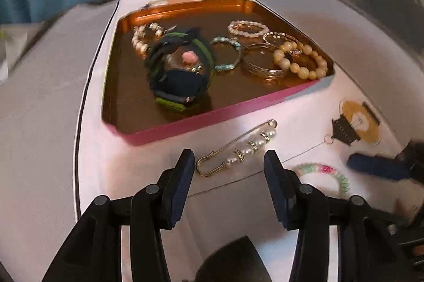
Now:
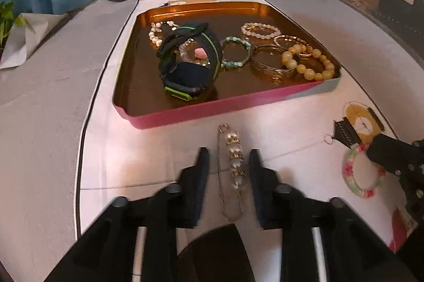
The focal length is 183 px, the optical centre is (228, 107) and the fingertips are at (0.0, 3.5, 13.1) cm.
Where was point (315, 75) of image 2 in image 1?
[309, 73]
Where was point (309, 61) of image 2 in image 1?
[300, 59]
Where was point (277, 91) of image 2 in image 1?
[273, 94]
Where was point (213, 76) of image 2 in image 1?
[207, 84]
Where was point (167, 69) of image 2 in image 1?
[157, 79]
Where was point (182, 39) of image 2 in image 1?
[172, 47]
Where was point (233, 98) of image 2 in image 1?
[231, 106]
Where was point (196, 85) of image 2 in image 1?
[189, 94]
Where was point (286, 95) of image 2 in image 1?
[283, 97]
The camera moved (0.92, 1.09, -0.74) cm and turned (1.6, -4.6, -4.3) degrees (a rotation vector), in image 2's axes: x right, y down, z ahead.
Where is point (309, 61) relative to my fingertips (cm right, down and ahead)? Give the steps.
Same point in image 1: (300, 59)
Lens distortion: noticeable, but triangulation still works here
Without the rotation = (300, 59) rotated by (-1.6, 4.6, 4.3) degrees = (320, 69)
Disparity in x = 320 − 309 = 11 px
Pixels from centre = 320 − 228 = 92 px
Depth = (focal length × move right − pixels from centre × move ahead) / disparity = (183 × 0.92 − 92 × (-0.74)) / 11 = (168.36 − (-68.08)) / 11 = 236.44 / 11 = 21.5 cm
Right of the camera ≈ 10.3 cm
Down from the camera ≈ -5.9 cm
Offset = (right, down, depth) − fingertips = (10.3, -5.9, 21.5) − (0.0, 3.5, 13.1) = (10.3, -9.4, 8.4) cm
Would the fingertips close on that exact spot? no
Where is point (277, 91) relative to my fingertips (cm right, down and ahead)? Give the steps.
Same point in image 1: (273, 94)
Lens distortion: small
Without the rotation = (273, 94) rotated by (-1.6, 4.6, 4.3) degrees = (290, 103)
Disparity in x = 290 − 277 = 13 px
Pixels from centre = 290 − 228 = 62 px
Depth = (focal length × move right − pixels from centre × move ahead) / disparity = (183 × 0.92 − 62 × (-0.74)) / 13 = (168.36 − (-45.88)) / 13 = 214.24 / 13 = 16.5 cm
Right of the camera = (x − centre x) × depth / focal length = (277 − 228) × 16.5 / 183 = 4.4 cm
Down from the camera = (y − centre y) × depth / focal length = (91 − 107) × 16.5 / 183 = -1.4 cm
Offset = (right, down, depth) − fingertips = (4.4, -1.4, 16.5) − (0.0, 3.5, 13.1) = (4.4, -4.9, 3.4) cm
Would the fingertips close on that exact spot? no
